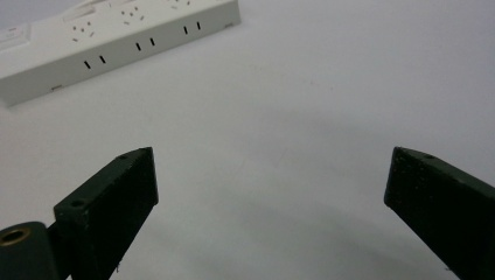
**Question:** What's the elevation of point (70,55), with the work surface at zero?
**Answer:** 0.9 inches

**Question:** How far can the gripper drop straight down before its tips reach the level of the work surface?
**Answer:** 1.2 inches

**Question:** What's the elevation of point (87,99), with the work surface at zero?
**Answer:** 0.0 inches

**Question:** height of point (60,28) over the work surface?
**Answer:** 1.0 inches

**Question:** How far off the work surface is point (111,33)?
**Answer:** 0.9 inches

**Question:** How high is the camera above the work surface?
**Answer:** 4.9 inches

